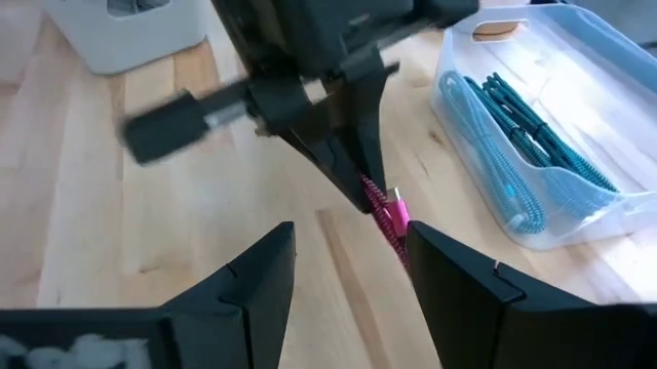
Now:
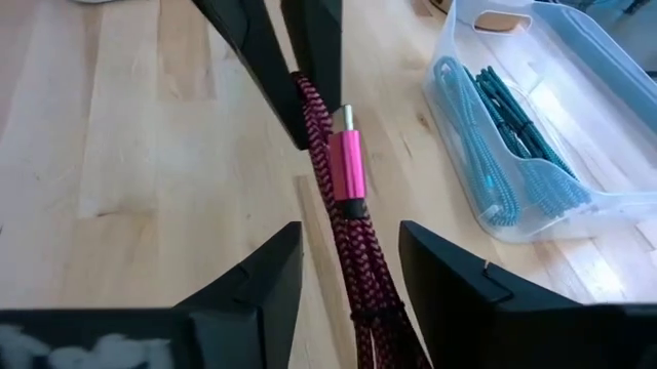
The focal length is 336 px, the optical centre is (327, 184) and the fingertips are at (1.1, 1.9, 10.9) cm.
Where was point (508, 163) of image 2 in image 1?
[527, 171]
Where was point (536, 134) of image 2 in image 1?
[552, 135]
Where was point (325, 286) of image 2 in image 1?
[360, 317]
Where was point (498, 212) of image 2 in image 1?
[523, 221]
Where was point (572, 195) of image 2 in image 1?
[599, 196]
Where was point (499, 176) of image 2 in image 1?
[519, 184]
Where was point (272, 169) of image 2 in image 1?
[295, 207]
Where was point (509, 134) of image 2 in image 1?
[524, 139]
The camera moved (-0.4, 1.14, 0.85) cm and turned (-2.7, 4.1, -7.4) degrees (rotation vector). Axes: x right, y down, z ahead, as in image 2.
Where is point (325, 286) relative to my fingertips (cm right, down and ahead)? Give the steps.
Same point in image 1: (360, 317)
Lens distortion: small, but the point shifts too little to triangulate reliably
Estimated depth: about 20.0 cm
Right of the camera = (x - centre x) * depth / focal length = (325 - 327) * 20.0 / 336 = -0.1 cm
Down from the camera = (y - centre y) * depth / focal length = (286 - 184) * 20.0 / 336 = 6.1 cm
From the fingertips = (right, down, depth) - fingertips = (-0.1, 6.1, 20.0) - (1.1, 1.9, 10.9) = (-1.2, 4.2, 9.1) cm
Is that point where the fingertips would close? no
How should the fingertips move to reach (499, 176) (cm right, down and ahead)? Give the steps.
Same point in image 1: (519, 184)
Lens distortion: small
Corrected for the turn = (519, 184) rotated by (2.7, -4.1, 7.4) degrees = (488, 191)
Parallax in y = 191 - 176 = 15 px
Pixels from centre = 191 - 184 = 7 px
Depth = (focal length * move down - pixels from centre * move ahead) / parallax = (336 * 1.14 - 7 * 0.85) / 15 = (383.04 - 5.95) / 15 = 377.09 / 15 = 25.1 cm
Right of the camera: about 13.0 cm
Down from the camera: about -0.6 cm
From the fingertips = (right, down, depth) - fingertips = (13.0, -0.6, 25.1) - (1.1, 1.9, 10.9) = (11.9, -2.5, 14.2) cm
Is that point where the fingertips would close? no
